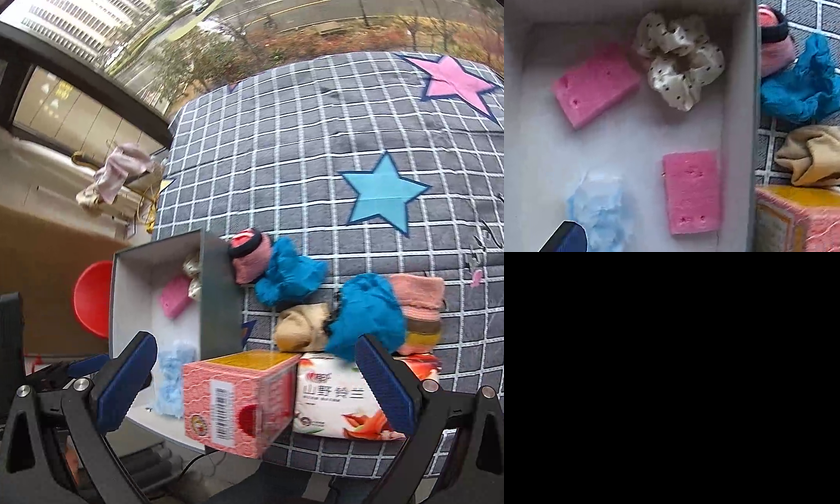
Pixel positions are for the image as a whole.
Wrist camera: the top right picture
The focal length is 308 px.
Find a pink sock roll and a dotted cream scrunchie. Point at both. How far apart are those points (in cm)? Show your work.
Pink sock roll: at (772, 46), depth ≈ 25.4 cm
Dotted cream scrunchie: at (679, 58), depth ≈ 25.4 cm
Gap in the image plane ≈ 8.0 cm
Depth gap = 25.4 - 25.4 = 0.0 cm
Distance = sqrt(gap in the image plane^2 + depth gap^2) = sqrt(8.0^2 + 0.0^2) = 8.0 cm
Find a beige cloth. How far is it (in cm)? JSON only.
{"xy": [822, 156], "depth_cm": 26.0}
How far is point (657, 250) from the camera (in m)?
0.274
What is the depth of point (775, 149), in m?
0.300
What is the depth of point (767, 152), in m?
0.299
